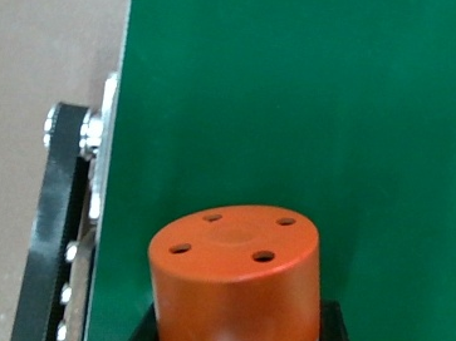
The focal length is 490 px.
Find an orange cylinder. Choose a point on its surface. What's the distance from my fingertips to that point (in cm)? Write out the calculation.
Where the fingertips would meet: pixel (246, 327), depth ≈ 16.4 cm
Orange cylinder: pixel (235, 268), depth ≈ 11.4 cm
Forward = object depth - fingertip depth = 11.4 - 16.4 = -5.0 cm
Right of the fingertips ≈ 0.1 cm
Down from the fingertips ≈ -3.3 cm
Distance = √(forward² + right² + down²) = √((-5.0)² + 0.1² + (-3.3)²) = 6.0 cm
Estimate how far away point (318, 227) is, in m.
0.166
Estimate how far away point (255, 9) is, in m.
0.157
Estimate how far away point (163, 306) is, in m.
0.121
